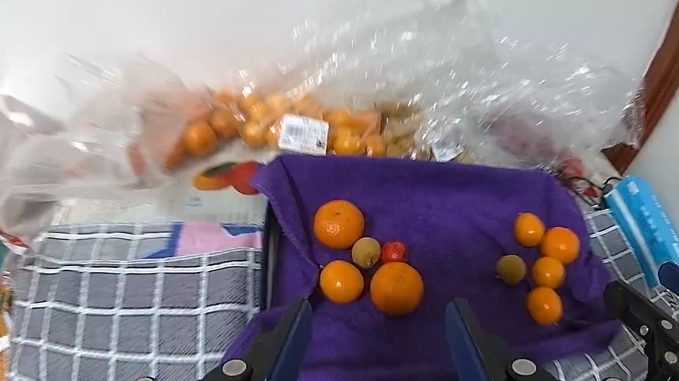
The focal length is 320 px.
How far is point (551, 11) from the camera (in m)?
0.341
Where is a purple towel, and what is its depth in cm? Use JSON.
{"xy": [455, 215], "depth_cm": 32.7}
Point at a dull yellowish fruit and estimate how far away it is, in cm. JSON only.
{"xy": [511, 270], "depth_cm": 27.7}
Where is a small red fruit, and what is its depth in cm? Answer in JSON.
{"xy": [394, 251], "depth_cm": 26.2}
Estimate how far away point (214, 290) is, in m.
0.227
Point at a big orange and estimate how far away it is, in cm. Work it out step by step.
Location: (338, 222)
Edge pixels: (313, 224), (364, 224)
Apparent span = 364 - 313 = 51 px
Real span: about 4.2 cm
Depth = focal length * real span / apparent span = 320 * 4.2 / 51 = 26.4 cm
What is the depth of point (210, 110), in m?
0.325
